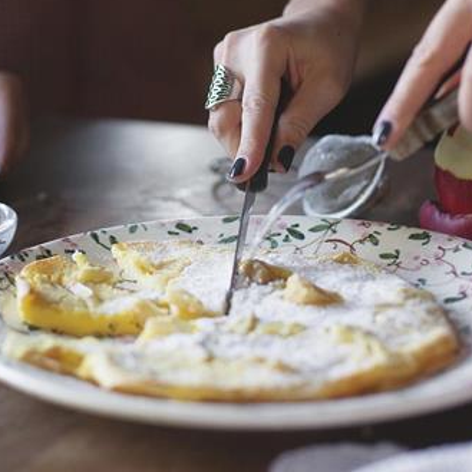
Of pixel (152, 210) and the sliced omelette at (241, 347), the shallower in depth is the sliced omelette at (241, 347).
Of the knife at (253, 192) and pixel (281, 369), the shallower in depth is pixel (281, 369).
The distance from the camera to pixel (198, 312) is 90.6 cm.
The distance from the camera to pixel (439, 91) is 93.8 cm.
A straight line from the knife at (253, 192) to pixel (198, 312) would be 11.0 cm long.
